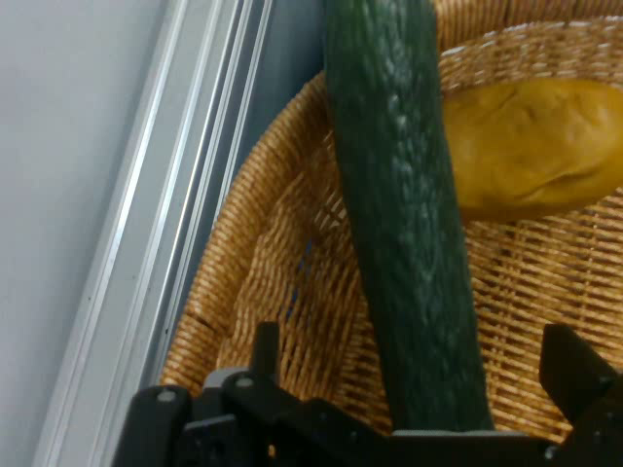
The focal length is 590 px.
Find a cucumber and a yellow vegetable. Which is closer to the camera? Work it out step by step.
Cucumber: at (384, 89), depth ≈ 18.4 cm
Yellow vegetable: at (537, 145), depth ≈ 21.3 cm
Compare the depths: 18.4 < 21.3
Closer to the camera: cucumber
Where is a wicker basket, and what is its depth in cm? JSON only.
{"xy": [279, 262], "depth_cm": 23.6}
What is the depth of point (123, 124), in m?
0.396
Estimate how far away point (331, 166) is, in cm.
24.3
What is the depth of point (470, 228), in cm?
25.8
